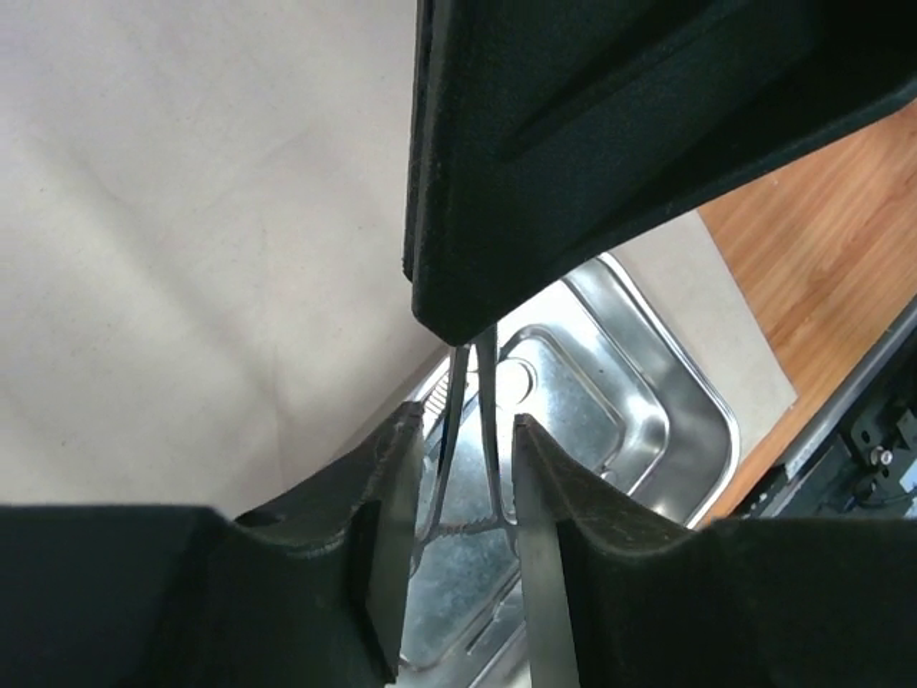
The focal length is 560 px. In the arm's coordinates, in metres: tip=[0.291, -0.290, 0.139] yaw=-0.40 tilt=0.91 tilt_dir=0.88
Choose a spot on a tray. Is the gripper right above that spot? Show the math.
Tray: at (645, 416)
Where the gripper would land: (379, 381)
Gap right in the picture: about 0.155 m
Gap up in the picture: about -0.022 m
Picture right, in the arm's axes = (cos(yaw), sin(yaw)) = (cos(-0.40), sin(-0.40)) = (0.921, -0.389)
Picture up, in the arm's axes = (-sin(yaw), cos(yaw)) = (0.389, 0.921)
Move = gap right * picture right + gap up * picture up = 0.155 * (0.921, -0.389) + (-0.022) * (0.389, 0.921) = (0.134, -0.081) m
New position = tip + move = (0.291, -0.290) + (0.134, -0.081) = (0.425, -0.371) m
Distance to move = sqrt(0.134^2 + (-0.081)^2) = 0.157 m
Lined up (within 0.02 m)? 0.157 >= 0.02, so no
